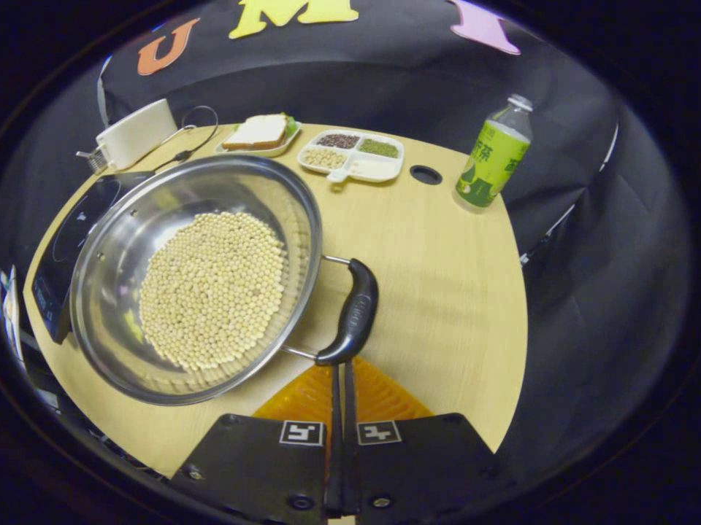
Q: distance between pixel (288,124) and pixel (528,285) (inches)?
about 39.9 inches
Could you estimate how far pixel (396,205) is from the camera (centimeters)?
about 30.9 centimeters
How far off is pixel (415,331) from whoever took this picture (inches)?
about 8.3 inches
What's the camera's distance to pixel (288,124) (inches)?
about 15.0 inches
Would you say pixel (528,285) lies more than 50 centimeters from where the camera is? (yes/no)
yes
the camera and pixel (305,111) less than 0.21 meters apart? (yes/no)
no
